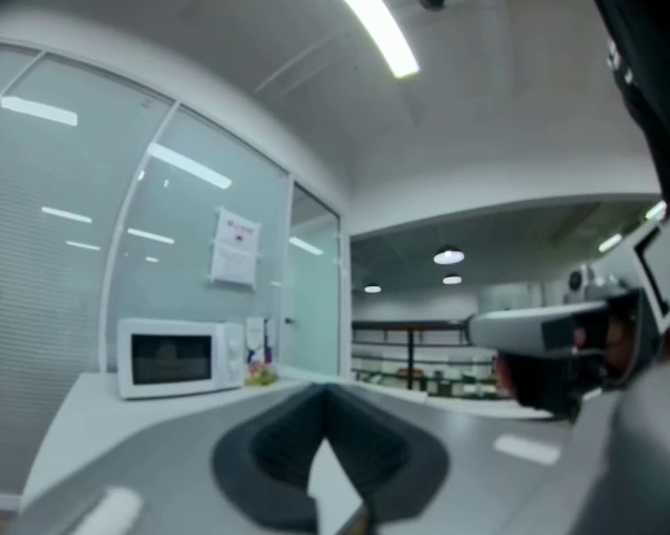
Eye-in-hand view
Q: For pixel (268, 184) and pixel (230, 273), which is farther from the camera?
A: pixel (268, 184)
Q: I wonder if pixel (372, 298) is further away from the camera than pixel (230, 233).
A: yes
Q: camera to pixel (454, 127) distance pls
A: 6.6 feet
